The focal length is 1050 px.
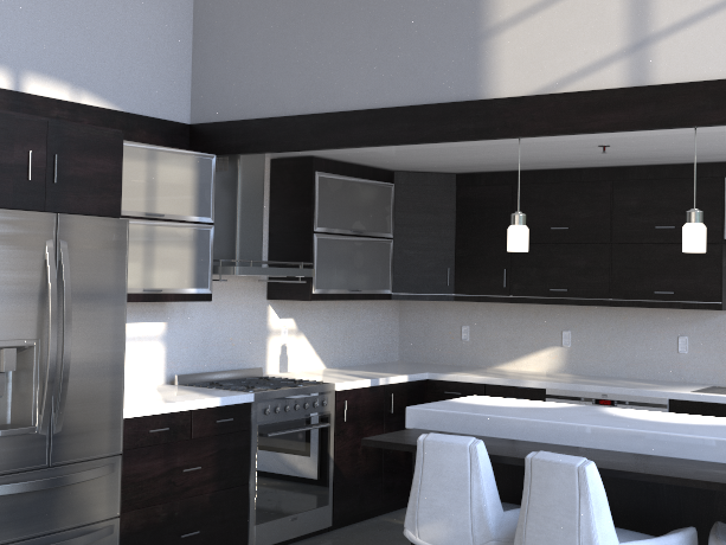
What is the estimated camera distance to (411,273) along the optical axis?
7379 mm

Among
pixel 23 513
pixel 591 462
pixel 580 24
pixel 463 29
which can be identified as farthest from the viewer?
pixel 463 29

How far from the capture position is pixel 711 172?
21.0 ft

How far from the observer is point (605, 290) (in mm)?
6783

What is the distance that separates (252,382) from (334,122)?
166 centimetres

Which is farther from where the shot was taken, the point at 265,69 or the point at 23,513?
the point at 265,69

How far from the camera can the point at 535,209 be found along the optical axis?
708 cm

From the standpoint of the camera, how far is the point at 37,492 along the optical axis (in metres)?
4.52

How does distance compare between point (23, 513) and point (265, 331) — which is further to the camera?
point (265, 331)

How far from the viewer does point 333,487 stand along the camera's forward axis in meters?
6.31

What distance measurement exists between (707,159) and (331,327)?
9.09 feet

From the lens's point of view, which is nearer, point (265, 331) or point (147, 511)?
point (147, 511)

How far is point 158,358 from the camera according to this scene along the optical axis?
237 inches

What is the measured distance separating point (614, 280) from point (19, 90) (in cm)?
377

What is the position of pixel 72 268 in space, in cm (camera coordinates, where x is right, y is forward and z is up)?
(-127, 465, 2)

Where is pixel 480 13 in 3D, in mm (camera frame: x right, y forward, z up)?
(573, 5084, 1264)

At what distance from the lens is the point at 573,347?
23.8 ft

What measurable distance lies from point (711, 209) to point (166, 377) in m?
3.43

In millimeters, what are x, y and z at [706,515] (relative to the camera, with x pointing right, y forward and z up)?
(1265, 3847, -896)

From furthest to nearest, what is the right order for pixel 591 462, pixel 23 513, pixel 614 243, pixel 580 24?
pixel 614 243, pixel 580 24, pixel 23 513, pixel 591 462

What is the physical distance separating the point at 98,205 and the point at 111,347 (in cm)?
65

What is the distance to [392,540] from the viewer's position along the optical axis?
20.1 ft

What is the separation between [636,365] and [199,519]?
3.18 m
